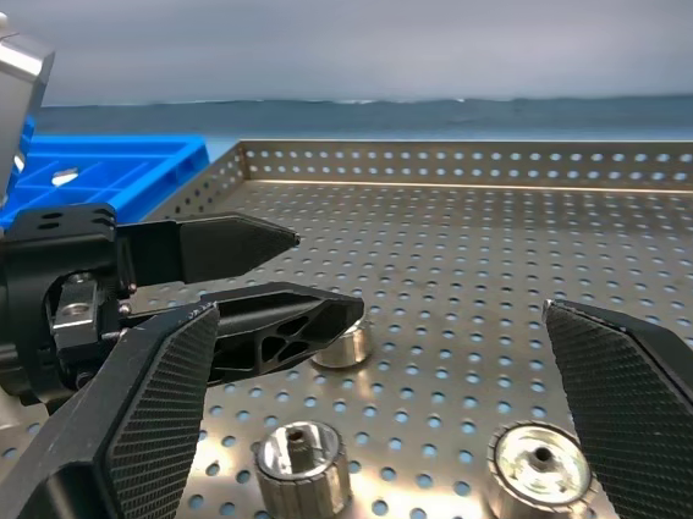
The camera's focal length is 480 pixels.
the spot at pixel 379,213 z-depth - 0.433m
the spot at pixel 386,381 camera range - 0.266m
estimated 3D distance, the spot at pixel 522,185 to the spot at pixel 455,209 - 0.076m
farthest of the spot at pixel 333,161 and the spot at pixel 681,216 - the spot at pixel 333,161
